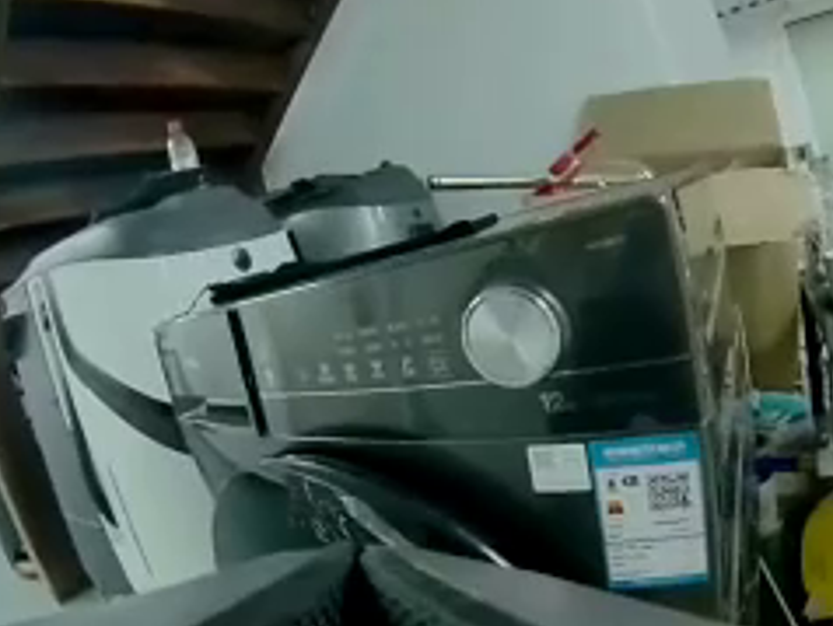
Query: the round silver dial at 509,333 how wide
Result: ~7.0 centimeters.
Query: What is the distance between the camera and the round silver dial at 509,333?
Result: ~33.9 centimeters.
